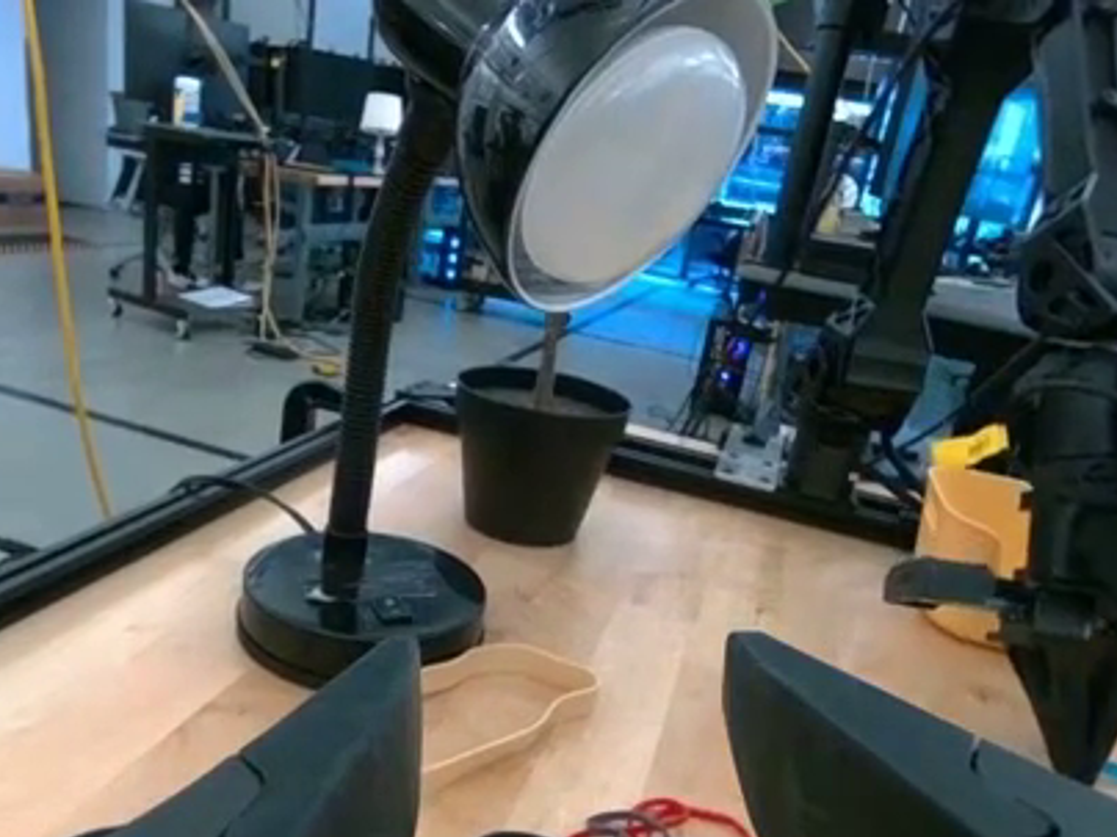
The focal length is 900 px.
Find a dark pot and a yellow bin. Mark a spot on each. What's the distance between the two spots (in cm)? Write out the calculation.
Dark pot: at (537, 454), depth: about 56.6 cm
Yellow bin: at (991, 537), depth: about 53.6 cm
Gap in the image plane: about 27.6 cm
Depth gap = 56.6 - 53.6 = 3.0 cm
Straight-line distance = sqrt(gap in the image plane^2 + depth gap^2) = sqrt(27.6^2 + 3.0^2) = 27.8 cm
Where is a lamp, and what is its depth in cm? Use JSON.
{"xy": [593, 98], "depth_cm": 28.1}
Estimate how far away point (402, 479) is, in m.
0.683
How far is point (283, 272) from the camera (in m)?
4.784
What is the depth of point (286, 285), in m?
4.803
